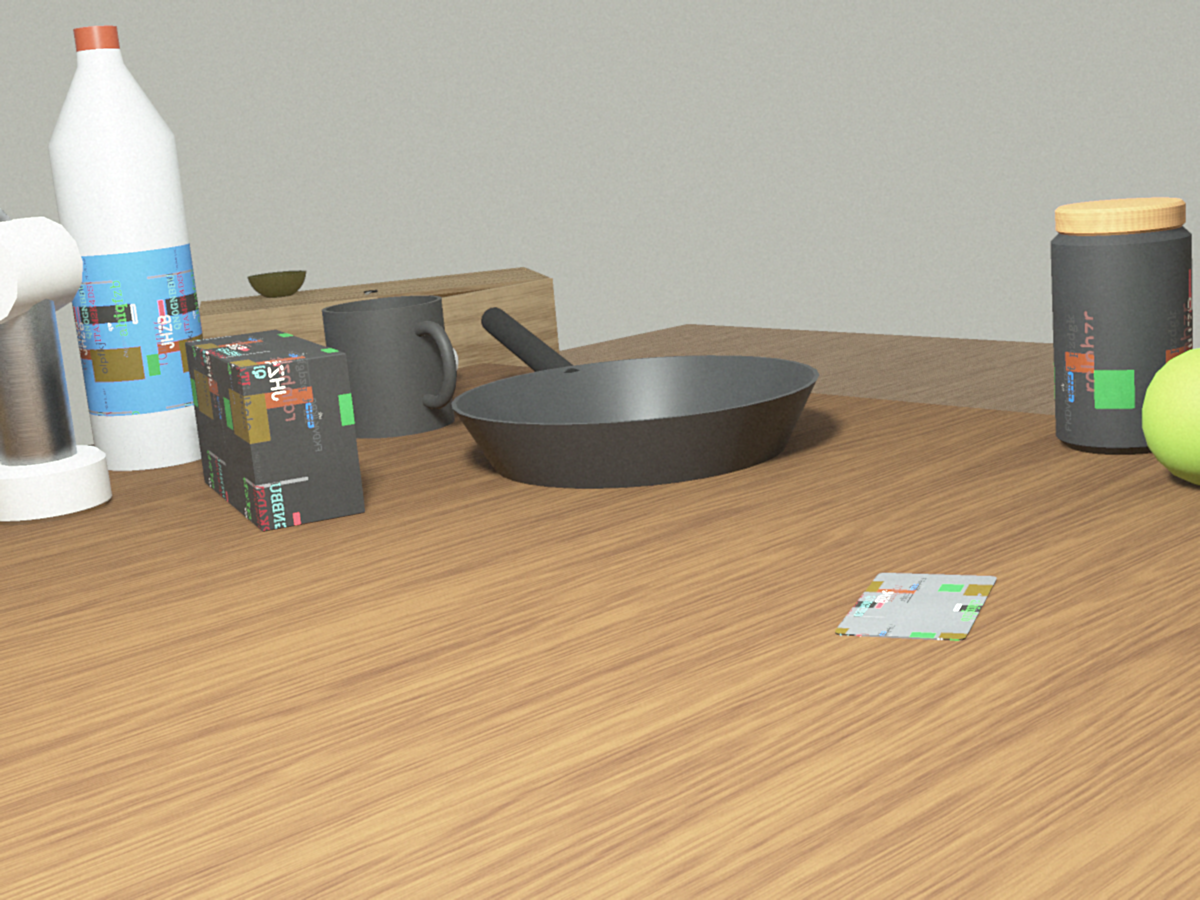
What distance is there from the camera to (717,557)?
0.784 metres

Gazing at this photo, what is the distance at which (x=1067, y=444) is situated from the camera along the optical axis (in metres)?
0.942

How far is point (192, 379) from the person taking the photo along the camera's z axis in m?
1.044

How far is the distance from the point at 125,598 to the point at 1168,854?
1.771 ft

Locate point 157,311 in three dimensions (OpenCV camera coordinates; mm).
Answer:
(-314, -98, 1120)

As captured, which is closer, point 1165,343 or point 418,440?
point 1165,343

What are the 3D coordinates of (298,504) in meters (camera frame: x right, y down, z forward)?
(-0.177, 0.032, 0.924)

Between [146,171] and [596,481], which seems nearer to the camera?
[596,481]

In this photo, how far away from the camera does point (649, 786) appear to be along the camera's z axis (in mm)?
524

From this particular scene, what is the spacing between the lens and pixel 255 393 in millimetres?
903

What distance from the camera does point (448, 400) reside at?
1159mm

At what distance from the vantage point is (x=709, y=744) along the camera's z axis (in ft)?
1.818

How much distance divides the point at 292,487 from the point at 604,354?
5.833 metres

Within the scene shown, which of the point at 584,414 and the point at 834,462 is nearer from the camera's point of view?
the point at 834,462

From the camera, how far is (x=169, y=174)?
44.17 inches

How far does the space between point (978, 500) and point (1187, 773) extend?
1.175ft

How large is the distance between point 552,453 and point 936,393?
174.43 inches

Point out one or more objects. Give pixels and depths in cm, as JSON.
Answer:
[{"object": "pan", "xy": [626, 399], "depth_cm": 113.6}, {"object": "box", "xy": [276, 427], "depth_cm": 91.1}]
